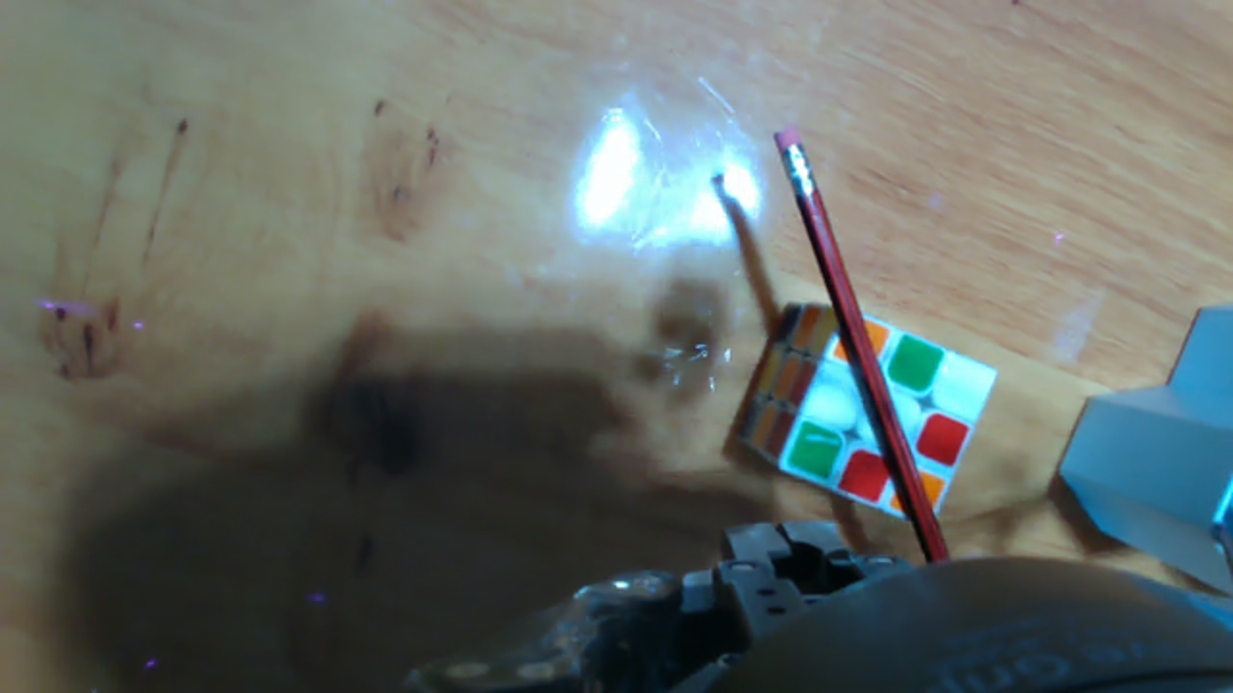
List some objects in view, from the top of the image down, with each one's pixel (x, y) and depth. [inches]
red pencil: [869, 378]; 10.5 in
rubik's cube: [806, 416]; 10.7 in

